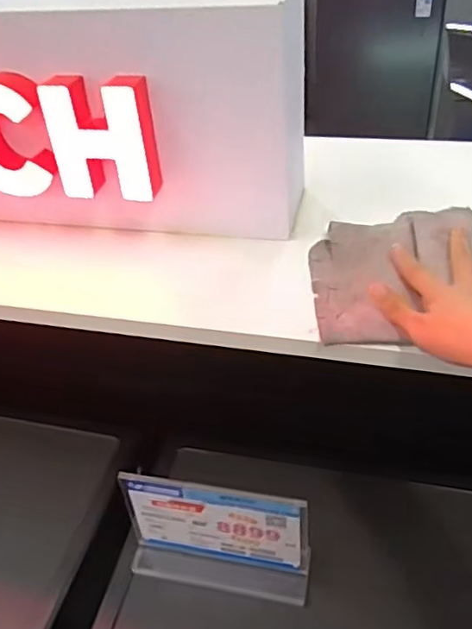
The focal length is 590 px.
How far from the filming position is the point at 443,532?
0.528 metres

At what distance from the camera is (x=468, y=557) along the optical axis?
0.512 m

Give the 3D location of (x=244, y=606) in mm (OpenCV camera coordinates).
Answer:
(7, 246, 507)

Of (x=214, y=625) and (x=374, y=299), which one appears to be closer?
(x=374, y=299)

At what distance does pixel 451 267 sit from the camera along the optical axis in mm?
454

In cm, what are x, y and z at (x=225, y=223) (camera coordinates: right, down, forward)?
(-1.0, -8.5, 54.7)

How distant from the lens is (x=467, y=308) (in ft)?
1.314

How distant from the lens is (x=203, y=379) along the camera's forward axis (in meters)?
0.636

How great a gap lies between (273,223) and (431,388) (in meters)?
0.217

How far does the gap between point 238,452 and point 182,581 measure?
138mm

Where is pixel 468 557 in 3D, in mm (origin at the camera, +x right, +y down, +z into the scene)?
(199, 207, 512)

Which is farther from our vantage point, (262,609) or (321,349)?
(262,609)

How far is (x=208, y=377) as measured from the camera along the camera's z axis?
0.635 m

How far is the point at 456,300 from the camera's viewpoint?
41.3 cm

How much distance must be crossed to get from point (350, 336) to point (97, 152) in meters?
0.263

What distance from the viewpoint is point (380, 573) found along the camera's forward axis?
0.506 metres

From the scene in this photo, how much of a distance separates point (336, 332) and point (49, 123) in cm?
28.9

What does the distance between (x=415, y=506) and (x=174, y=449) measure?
0.243m

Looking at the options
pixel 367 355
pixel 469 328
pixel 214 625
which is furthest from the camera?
pixel 214 625

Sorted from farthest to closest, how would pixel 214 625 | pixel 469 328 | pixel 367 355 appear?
pixel 214 625 → pixel 367 355 → pixel 469 328

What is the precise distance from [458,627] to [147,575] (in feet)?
0.839

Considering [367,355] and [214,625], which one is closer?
[367,355]

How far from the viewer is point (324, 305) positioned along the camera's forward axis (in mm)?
459
